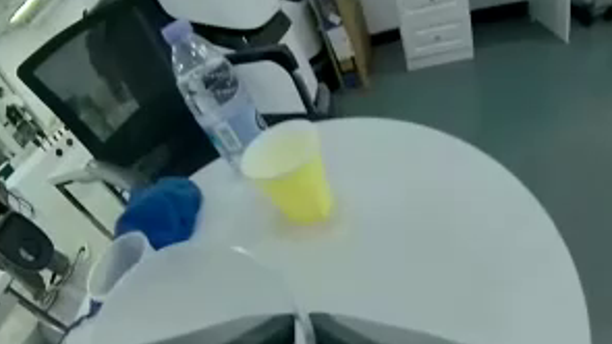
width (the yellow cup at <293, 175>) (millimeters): 59
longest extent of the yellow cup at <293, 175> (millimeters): 90
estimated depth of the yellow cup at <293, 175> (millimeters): 248
